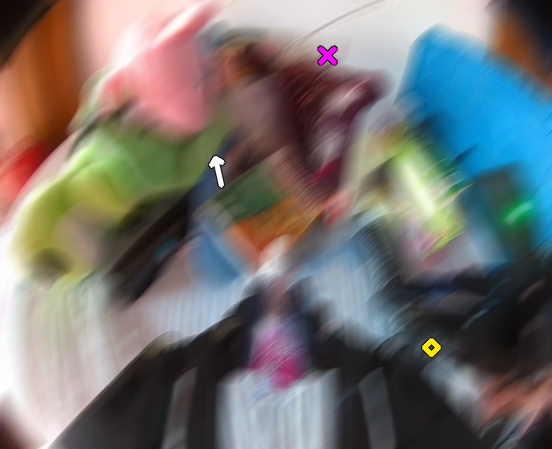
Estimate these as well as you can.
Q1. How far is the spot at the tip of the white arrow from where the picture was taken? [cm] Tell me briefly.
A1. 19.7 centimeters from the camera.

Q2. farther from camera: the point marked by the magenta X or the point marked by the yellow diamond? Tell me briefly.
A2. Probably the point marked by the magenta X.

